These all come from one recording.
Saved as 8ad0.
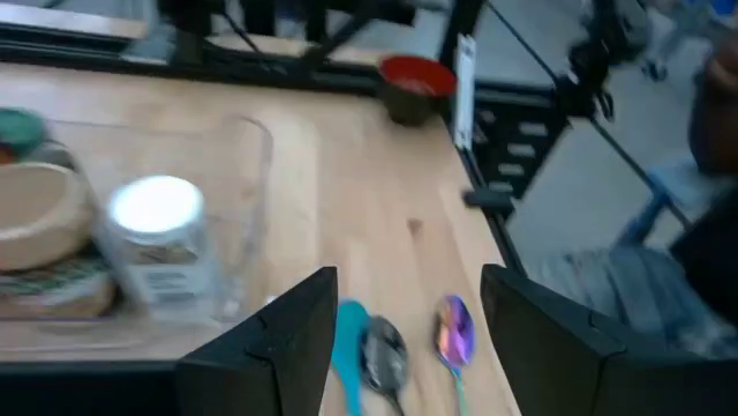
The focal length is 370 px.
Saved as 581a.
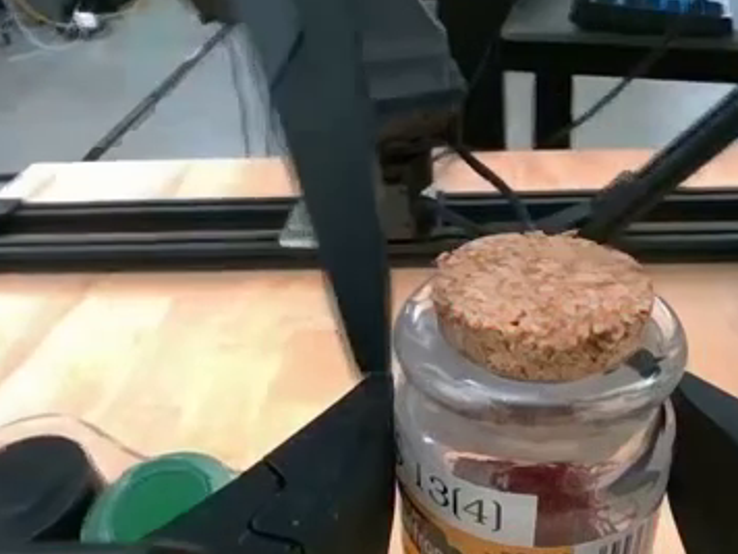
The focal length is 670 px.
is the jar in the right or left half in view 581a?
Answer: Right
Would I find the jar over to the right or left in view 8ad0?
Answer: Left
